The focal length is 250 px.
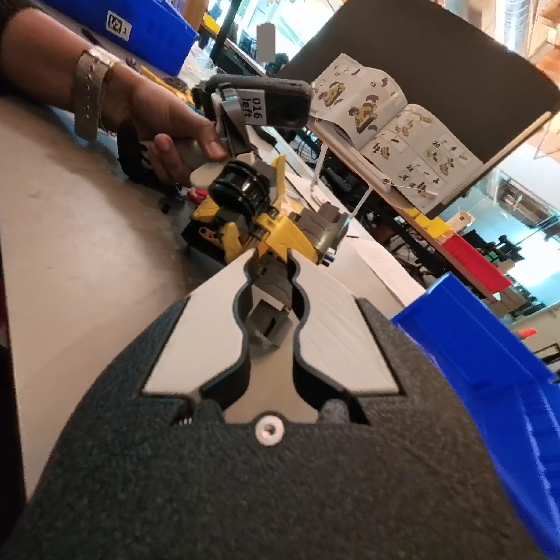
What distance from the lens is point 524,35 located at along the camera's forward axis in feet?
9.239

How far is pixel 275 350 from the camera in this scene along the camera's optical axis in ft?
0.723

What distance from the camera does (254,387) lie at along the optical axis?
7.27 inches

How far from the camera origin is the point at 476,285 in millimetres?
1458

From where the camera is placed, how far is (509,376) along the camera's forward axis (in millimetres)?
415

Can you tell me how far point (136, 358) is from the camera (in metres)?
0.072

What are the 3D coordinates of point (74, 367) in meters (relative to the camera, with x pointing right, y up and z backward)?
(-0.108, -0.046, -0.128)

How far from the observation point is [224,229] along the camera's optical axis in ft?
0.440

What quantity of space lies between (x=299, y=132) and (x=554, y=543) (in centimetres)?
245.2

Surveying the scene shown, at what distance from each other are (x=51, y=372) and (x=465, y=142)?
621 mm

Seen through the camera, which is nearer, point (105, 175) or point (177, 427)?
point (177, 427)

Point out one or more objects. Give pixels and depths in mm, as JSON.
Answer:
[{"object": "worktop", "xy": [78, 252], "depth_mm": 169}]

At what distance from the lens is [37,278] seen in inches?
5.64

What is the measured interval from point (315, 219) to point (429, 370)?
13.8 cm

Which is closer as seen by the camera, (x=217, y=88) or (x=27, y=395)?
(x=27, y=395)

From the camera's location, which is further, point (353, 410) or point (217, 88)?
point (217, 88)

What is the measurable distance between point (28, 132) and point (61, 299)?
180 millimetres

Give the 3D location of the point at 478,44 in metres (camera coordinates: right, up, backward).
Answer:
(0.354, 0.421, -0.436)
